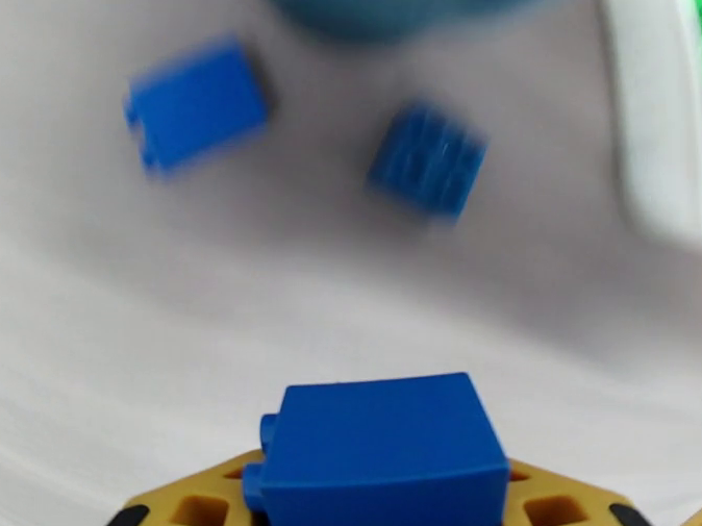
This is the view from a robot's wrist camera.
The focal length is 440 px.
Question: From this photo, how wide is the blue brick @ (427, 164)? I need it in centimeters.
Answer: 3.5 cm

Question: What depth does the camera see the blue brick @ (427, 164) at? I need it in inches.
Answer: 5.7 in

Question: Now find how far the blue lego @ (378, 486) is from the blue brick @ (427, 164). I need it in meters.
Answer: 0.112 m

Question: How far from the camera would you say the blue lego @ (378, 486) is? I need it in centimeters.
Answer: 5.8 cm

